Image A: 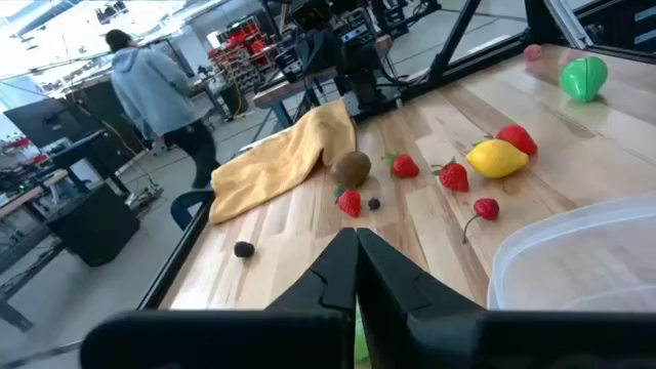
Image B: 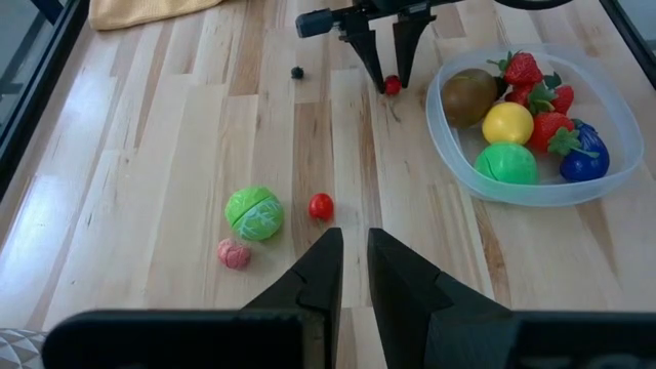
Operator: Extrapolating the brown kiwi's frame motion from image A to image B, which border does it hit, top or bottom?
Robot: top
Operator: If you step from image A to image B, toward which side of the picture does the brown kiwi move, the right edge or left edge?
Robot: right edge
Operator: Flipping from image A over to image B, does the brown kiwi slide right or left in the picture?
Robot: right
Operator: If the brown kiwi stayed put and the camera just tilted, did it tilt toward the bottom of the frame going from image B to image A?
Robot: no
